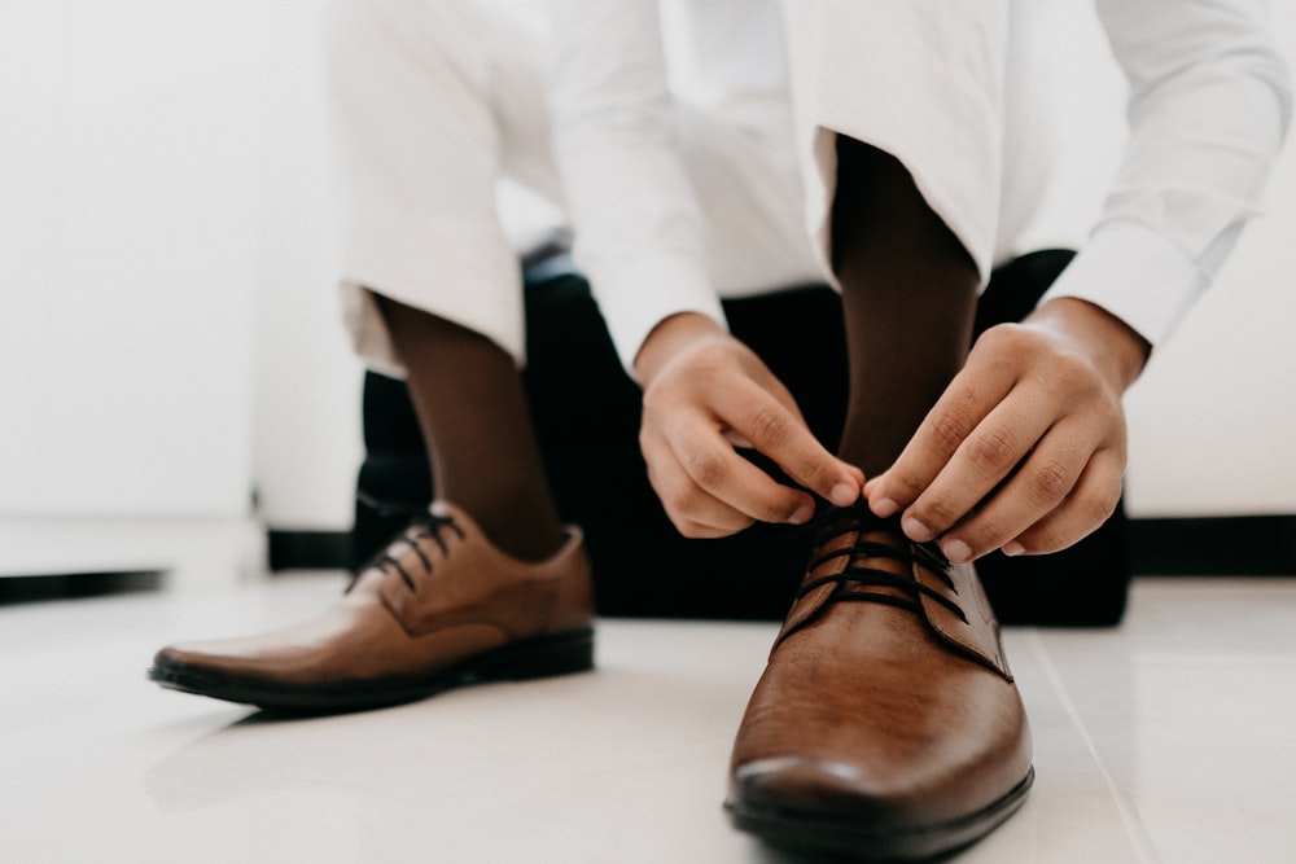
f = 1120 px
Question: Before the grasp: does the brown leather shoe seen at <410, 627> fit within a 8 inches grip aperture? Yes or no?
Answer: yes

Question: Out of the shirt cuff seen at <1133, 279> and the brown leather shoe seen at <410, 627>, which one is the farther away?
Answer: the brown leather shoe

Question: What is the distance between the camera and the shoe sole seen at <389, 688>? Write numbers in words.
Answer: twenty-six inches

